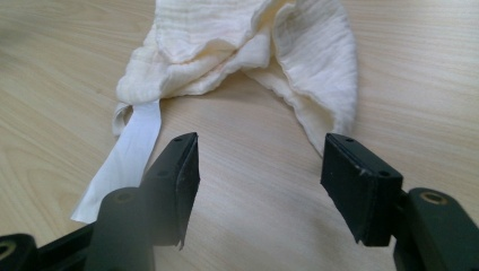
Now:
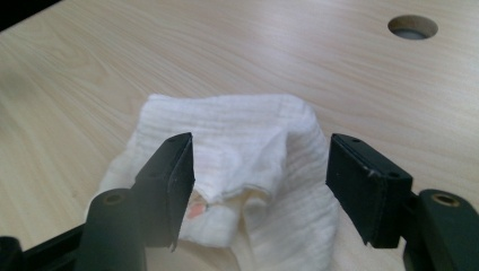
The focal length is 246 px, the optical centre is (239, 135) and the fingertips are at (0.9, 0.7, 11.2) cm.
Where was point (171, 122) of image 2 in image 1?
[187, 3]
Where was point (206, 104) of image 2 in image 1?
out of view
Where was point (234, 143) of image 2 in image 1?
[249, 14]
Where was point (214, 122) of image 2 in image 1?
[227, 1]
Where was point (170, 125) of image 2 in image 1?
[187, 6]
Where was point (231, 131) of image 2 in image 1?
[243, 4]
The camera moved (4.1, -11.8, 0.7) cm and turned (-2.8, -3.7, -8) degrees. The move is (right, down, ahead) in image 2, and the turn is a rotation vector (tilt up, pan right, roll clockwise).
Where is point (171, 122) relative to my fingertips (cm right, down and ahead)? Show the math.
Match in image 1: (187, 3)
Lens distortion: small
Corrected for the turn = (187, 3) rotated by (2.8, 3.7, 8) degrees = (222, -17)
Disparity in y = -17 - 122 = -139 px
Pixels from centre = -17 - 135 = -152 px
Depth = (focal length * move down - pixels from centre * move ahead) / disparity = (246 * (-11.8) - (-152) * 0.7) / (-139) = (-2902.8 - (-106.4)) / (-139) = -2796.4 / (-139) = 20.1 cm
Right of the camera = (x - centre x) * depth / focal length = (171 - 239) * 20.1 / 246 = -5.6 cm
Down from the camera = (y - centre y) * depth / focal length = (122 - 135) * 20.1 / 246 = -1.1 cm
Offset = (right, down, depth) - fingertips = (-5.6, -1.1, 20.1) - (0.9, 0.7, 11.2) = (-6.5, -1.8, 8.9) cm
Between the fingers? no
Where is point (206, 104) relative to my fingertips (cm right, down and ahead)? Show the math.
Match in image 1: out of view, so can't triangulate
Estimated depth ≈ 21.2 cm
Right of the camera = (x - centre x) * depth / focal length = (206 - 239) * 21.2 / 246 = -2.8 cm
Down from the camera = (y - centre y) * depth / focal length = (104 - 135) * 21.2 / 246 = -2.7 cm
Offset = (right, down, depth) - fingertips = (-2.8, -2.7, 21.2) - (0.9, 0.7, 11.2) = (-3.7, -3.4, 10.0) cm
Between the fingers? no
